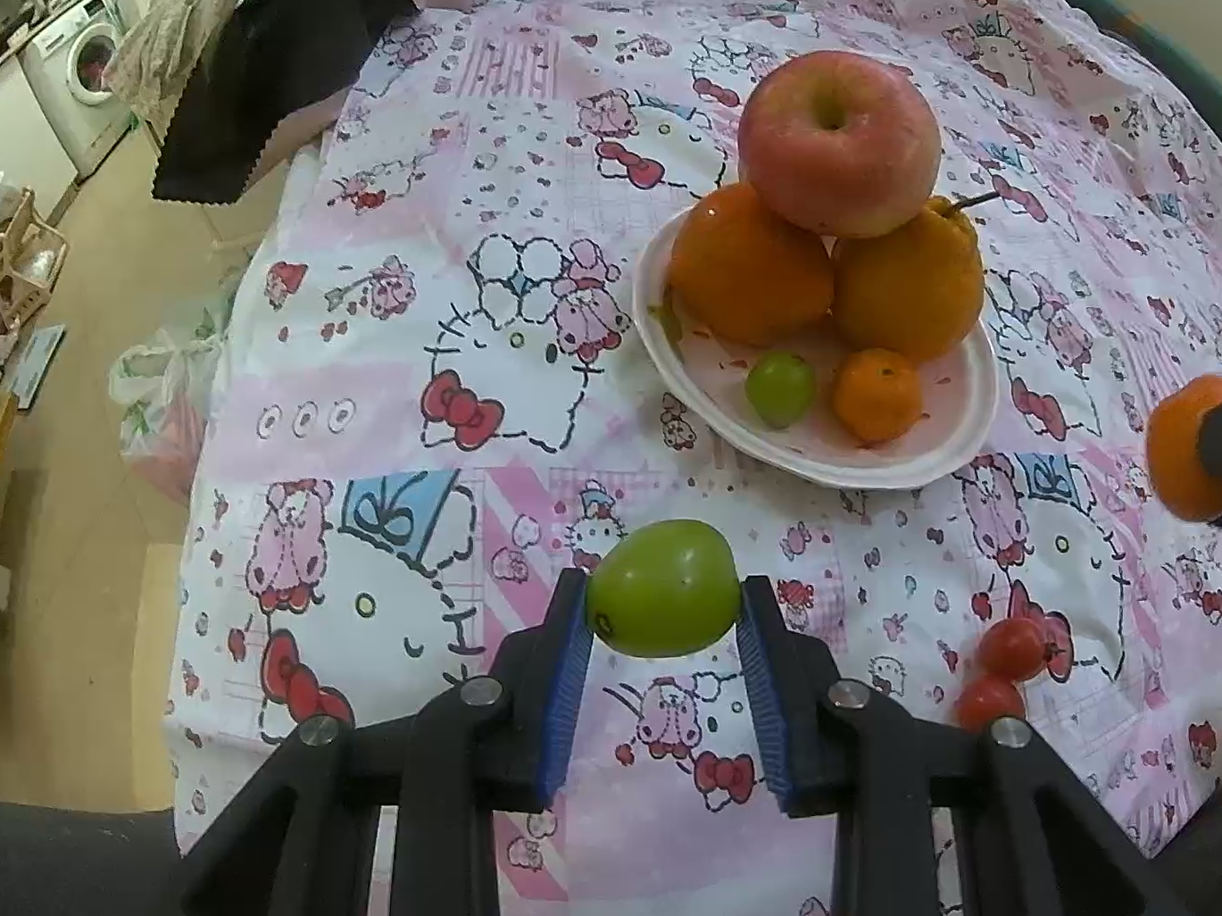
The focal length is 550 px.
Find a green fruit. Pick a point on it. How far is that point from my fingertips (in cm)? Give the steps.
Where the fingertips would meet: at (661, 592), depth ~ 13.1 cm
Green fruit: at (664, 587), depth ~ 10.7 cm
Forward = object depth - fingertip depth = 10.7 - 13.1 = -2.4 cm
Right of the fingertips ~ 0.1 cm
Down from the fingertips ~ -0.7 cm
Straight-line distance = sqrt(forward**2 + right**2 + down**2) = sqrt((-2.4)**2 + 0.1**2 + (-0.7)**2) = 2.5 cm
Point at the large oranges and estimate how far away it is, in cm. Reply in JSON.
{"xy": [749, 266], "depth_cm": 22.8}
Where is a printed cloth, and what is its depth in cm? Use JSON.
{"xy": [392, 431], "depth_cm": 22.4}
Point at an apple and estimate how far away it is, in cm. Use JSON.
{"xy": [838, 141], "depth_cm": 16.8}
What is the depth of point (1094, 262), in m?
0.339
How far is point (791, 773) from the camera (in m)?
0.067
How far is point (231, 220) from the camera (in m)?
0.672
